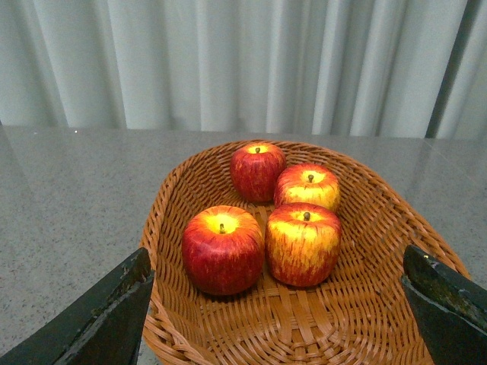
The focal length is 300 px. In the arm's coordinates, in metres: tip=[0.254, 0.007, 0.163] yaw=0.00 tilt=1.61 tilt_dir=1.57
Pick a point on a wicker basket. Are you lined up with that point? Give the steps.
Wicker basket: pixel (163, 229)
Going straight down, the gripper lands: below the image
Offset right in the image ≈ -0.077 m
Offset up in the image ≈ 0.139 m
Image right, in the arm's axes = (cos(yaw), sin(yaw)) = (cos(0.00), sin(0.00)) = (1.000, 0.000)
Image up, in the arm's axes = (-sin(yaw), cos(yaw)) = (0.000, 1.000)
Move = offset right × image right + offset up × image up = -0.077 × (1.000, 0.000) + 0.139 × (0.000, 1.000) = (-0.077, 0.139) m
Target = tip + move = (0.254, 0.007) + (-0.077, 0.139) = (0.177, 0.146) m
Distance to move = √((-0.077)² + 0.139²) = 0.159 m
Lined up (within 0.02 m)? 0.159 ≥ 0.02, so no
